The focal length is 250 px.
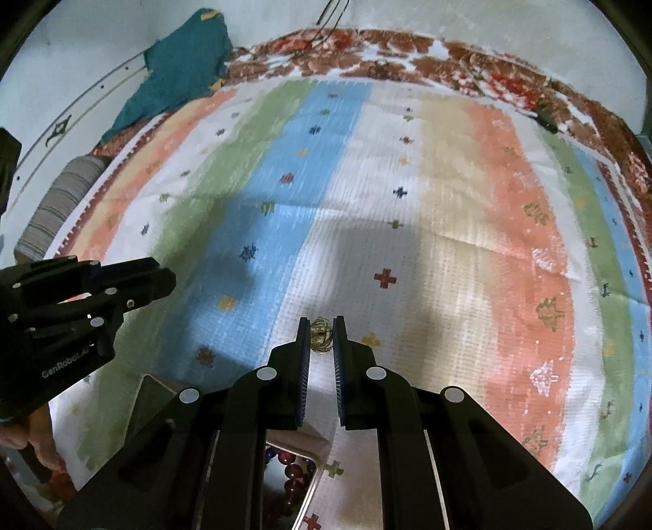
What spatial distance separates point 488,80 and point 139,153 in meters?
0.884

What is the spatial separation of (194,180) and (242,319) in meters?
0.243

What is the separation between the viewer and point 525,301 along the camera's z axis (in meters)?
0.189

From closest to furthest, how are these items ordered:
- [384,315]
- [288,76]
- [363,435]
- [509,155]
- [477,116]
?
[363,435] → [384,315] → [509,155] → [477,116] → [288,76]

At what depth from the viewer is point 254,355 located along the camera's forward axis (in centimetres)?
20.3

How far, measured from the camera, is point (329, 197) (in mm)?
275

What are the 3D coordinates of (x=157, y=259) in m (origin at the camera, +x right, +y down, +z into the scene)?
(-0.210, -0.008, 0.264)

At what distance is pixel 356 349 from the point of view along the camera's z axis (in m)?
0.097

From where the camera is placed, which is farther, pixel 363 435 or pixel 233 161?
pixel 233 161

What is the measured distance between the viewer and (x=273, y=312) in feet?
0.719

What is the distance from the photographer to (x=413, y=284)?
0.702ft

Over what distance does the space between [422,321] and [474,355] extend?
0.058m

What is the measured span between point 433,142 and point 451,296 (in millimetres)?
236

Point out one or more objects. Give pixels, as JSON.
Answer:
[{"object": "striped cushion", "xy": [56, 203]}, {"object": "small gold wire ornament", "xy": [321, 336]}]

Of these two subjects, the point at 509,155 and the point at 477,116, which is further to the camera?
the point at 477,116

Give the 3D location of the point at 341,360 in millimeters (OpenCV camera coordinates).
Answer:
(6, 35, 89)

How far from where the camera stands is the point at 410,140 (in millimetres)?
315

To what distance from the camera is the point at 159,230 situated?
0.938 feet
